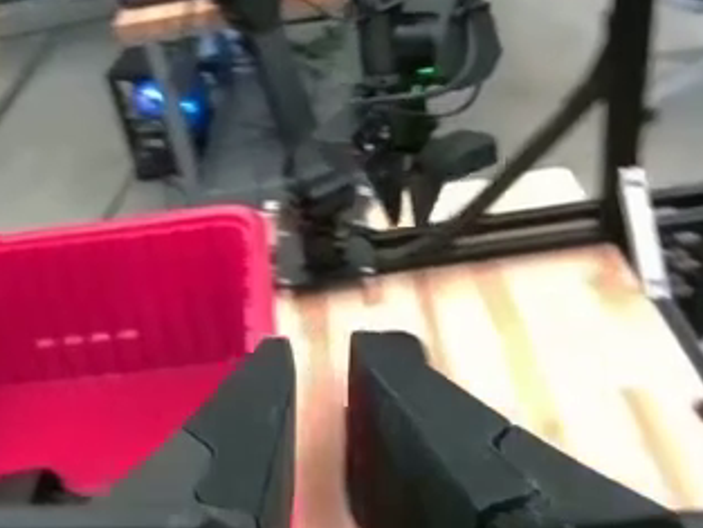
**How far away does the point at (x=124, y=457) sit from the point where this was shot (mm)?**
743 mm

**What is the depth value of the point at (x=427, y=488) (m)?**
0.072 m

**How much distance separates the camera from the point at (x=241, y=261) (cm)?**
75.8 cm

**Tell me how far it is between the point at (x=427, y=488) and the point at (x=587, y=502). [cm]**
1.5 cm

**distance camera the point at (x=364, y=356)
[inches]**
3.9 in

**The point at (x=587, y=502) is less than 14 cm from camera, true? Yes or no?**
Yes

